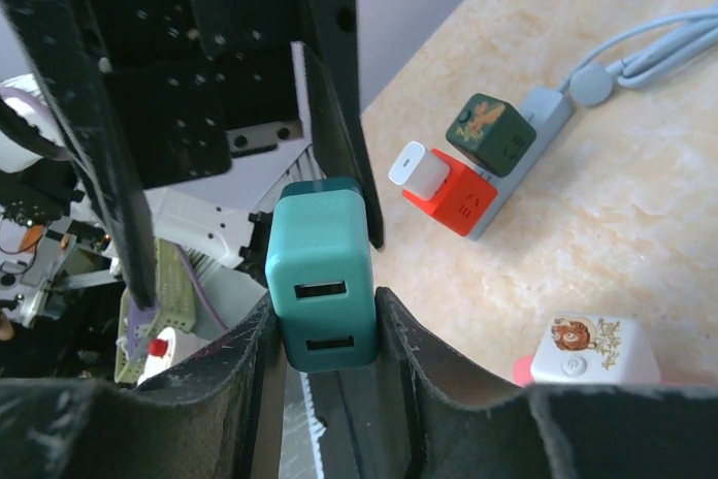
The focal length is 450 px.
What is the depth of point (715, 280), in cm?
31.6
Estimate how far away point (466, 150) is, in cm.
43.1
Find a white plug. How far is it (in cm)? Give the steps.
Position in the image: (420, 169)
Edge pixels: (397, 157), (440, 185)
Size in pixels = √((440 − 397)² + (185 − 157)²) = 51 px
Actual size ≈ 5.0 cm
Distance = focal length × actual size / size in pixels = 450 × 5.0 / 51 = 44.1 cm
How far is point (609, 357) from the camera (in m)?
0.27
